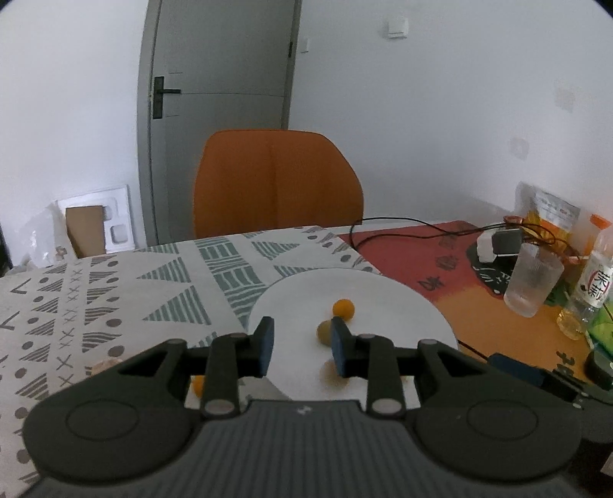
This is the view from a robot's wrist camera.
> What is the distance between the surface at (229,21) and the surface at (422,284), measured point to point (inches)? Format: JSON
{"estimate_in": 64.8}
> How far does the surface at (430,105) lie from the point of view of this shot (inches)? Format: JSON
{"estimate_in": 31.0}
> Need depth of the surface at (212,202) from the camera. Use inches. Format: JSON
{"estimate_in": 24.5}
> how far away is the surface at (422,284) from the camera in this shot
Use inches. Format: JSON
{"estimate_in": 16.6}
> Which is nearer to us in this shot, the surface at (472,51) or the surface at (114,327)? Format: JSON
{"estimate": "surface at (114,327)"}
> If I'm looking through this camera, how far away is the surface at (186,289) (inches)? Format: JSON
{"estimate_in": 13.3}
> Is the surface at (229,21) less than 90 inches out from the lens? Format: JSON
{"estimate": true}
